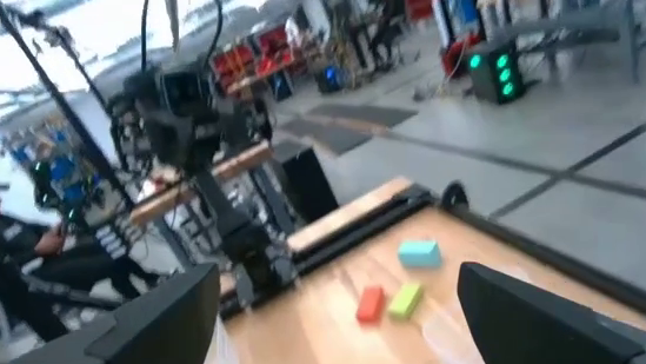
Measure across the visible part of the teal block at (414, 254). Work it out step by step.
Actual size: about 6.8 cm
Edge pixels: (398, 254), (440, 254)
Size in the image = 440 - 398 = 42 px
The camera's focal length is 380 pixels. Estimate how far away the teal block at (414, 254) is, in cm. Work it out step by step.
Distance = focal length * actual size / size in the image = 380 * 6.8 / 42 = 61.5 cm
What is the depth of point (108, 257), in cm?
210.4
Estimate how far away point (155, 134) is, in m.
0.446
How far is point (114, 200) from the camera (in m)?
2.137
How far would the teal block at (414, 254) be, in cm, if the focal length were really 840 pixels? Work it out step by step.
Distance = focal length * actual size / size in the image = 840 * 6.8 / 42 = 136.0 cm
